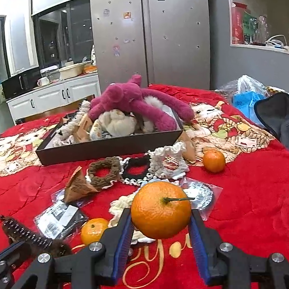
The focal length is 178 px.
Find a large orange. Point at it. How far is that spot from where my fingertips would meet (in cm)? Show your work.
Where the fingertips would meet: pixel (161, 214), depth ≈ 12.9 cm
Large orange: pixel (160, 206), depth ≈ 10.1 cm
Forward = object depth − fingertip depth = 10.1 − 12.9 = -2.8 cm
Right of the fingertips ≈ -0.1 cm
Down from the fingertips ≈ -1.3 cm
Total distance = √(forward² + right² + down²) = √((-2.8)² + (-0.1)² + (-1.3)²) = 3.1 cm
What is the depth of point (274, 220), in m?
0.189
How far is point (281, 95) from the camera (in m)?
0.305
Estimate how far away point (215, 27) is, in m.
1.026
